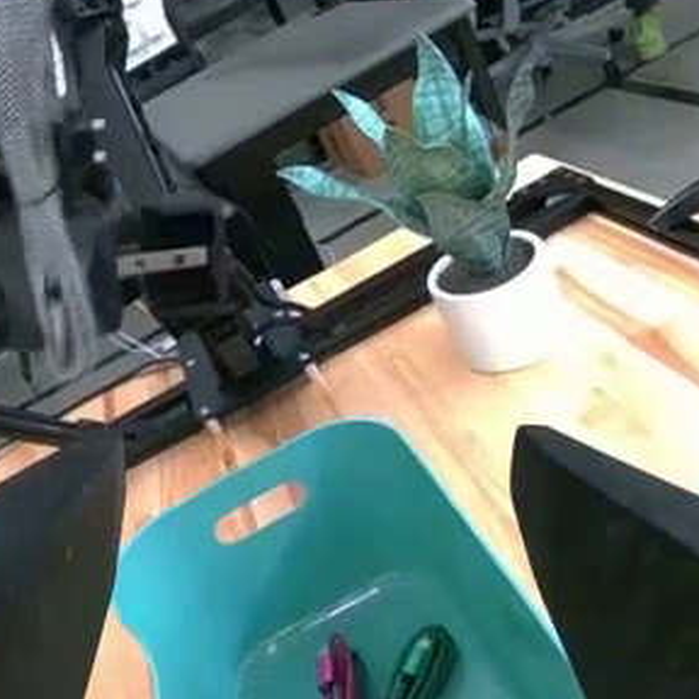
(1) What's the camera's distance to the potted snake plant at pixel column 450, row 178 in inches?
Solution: 21.3
